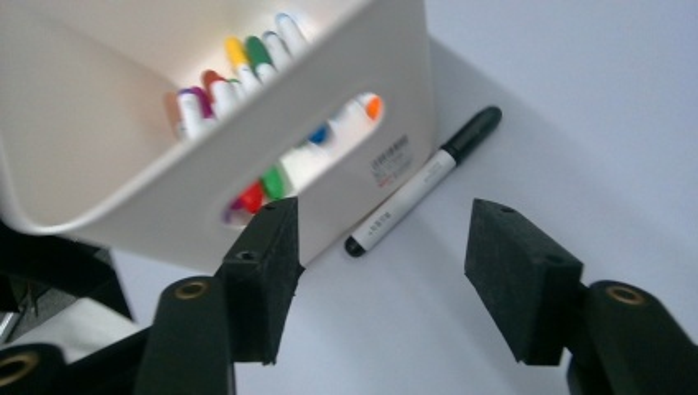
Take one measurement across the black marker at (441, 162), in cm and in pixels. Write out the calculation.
Real span ≈ 13.1 cm
Endpoints: (348, 253), (498, 109)
Span in the image = √((498 - 348)² + (253 - 109)²) = 208 px
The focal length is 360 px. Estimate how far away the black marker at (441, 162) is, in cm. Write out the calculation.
Distance = focal length × real span / span in the image = 360 × 13.1 / 208 = 22.7 cm
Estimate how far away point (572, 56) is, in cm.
23.9
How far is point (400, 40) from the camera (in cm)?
13.2
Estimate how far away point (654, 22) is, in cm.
23.1
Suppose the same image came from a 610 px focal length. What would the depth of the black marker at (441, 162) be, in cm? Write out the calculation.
Distance = focal length × real span / span in the image = 610 × 13.1 / 208 = 38.4 cm
